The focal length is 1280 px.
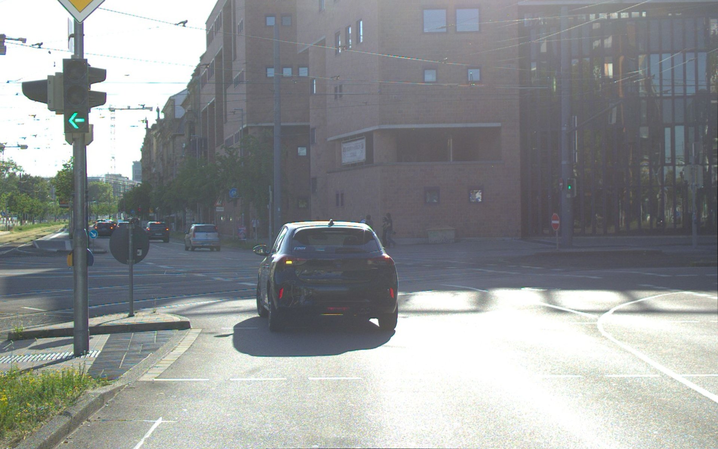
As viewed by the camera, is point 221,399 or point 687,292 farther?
point 687,292

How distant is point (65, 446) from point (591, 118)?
63.0m

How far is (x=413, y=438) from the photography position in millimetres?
8593

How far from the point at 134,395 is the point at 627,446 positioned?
4216 mm

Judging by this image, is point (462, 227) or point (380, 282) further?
point (462, 227)

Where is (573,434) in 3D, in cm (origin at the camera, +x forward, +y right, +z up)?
(884, 149, -147)

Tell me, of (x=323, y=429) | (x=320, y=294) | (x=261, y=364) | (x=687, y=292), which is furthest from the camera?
(x=687, y=292)

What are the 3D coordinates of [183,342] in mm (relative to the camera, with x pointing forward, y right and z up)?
(15071, -2039, -1435)

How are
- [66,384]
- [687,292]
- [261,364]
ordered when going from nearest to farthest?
[66,384], [261,364], [687,292]

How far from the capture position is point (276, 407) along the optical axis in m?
9.96

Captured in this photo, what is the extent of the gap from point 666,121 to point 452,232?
1271cm

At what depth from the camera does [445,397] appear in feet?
34.9

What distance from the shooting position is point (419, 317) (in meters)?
19.2

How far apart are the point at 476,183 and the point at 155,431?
62.2 meters

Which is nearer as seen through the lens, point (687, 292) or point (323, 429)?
point (323, 429)

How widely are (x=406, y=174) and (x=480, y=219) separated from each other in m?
4.75

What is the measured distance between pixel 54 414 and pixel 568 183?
182 feet

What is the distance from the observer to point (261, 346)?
14728 mm

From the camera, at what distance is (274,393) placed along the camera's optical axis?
1068 cm

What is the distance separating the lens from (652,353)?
1409 centimetres

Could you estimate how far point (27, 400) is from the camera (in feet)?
30.8

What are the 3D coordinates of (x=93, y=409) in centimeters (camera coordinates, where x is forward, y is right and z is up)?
(921, -189, -135)

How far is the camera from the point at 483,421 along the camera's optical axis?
9434mm
